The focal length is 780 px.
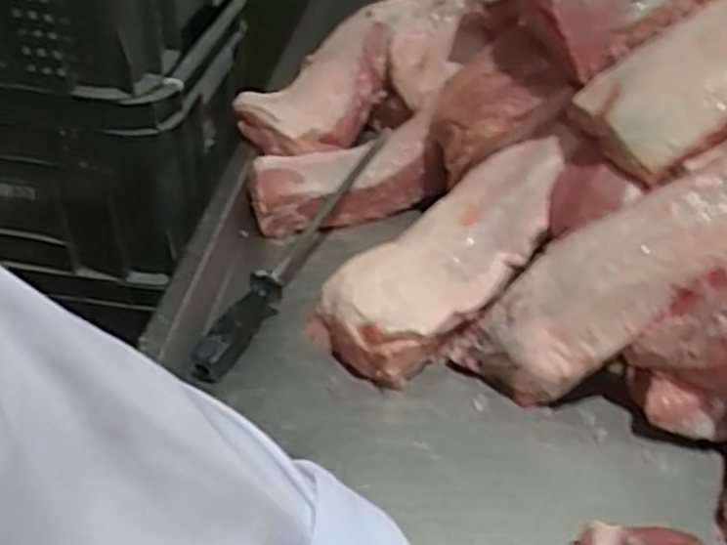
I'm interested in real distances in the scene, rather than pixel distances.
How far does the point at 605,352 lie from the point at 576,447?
0.090 m

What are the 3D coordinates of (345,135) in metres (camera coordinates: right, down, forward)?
(-0.024, -0.185, 1.047)

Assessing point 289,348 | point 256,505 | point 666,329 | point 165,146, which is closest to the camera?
point 256,505

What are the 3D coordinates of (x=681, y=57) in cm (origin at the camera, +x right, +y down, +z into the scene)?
(31.1, -21.0, 75.7)

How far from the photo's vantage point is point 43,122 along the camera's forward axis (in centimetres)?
82.6

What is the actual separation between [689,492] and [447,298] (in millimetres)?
273

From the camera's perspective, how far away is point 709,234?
0.674 metres

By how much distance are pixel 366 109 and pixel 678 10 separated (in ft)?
1.388

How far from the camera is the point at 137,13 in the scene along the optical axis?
0.749 meters

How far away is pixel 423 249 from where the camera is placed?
812 mm

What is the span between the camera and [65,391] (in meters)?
0.285

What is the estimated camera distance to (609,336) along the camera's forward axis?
0.691 m

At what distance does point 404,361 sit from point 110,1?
0.441 m

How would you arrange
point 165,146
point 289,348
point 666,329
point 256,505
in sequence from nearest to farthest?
point 256,505, point 666,329, point 289,348, point 165,146

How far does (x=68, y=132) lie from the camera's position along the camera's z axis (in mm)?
832

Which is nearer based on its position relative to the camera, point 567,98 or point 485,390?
point 485,390

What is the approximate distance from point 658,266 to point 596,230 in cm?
6.3

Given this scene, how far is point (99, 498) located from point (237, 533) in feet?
0.195

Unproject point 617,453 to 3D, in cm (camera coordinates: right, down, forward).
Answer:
(22.6, 16.1, 69.1)

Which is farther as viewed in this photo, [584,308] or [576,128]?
[576,128]

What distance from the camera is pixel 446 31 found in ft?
3.525

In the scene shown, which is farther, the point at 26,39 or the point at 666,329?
the point at 26,39

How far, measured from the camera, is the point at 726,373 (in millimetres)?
652
